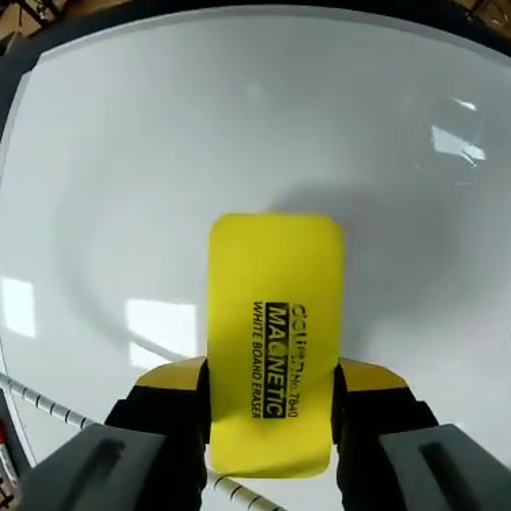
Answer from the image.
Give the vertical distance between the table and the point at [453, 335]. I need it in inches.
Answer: The point at [453, 335] is 0.0 inches above the table.
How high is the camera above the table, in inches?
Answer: The lens's height over the table is 6.4 inches.
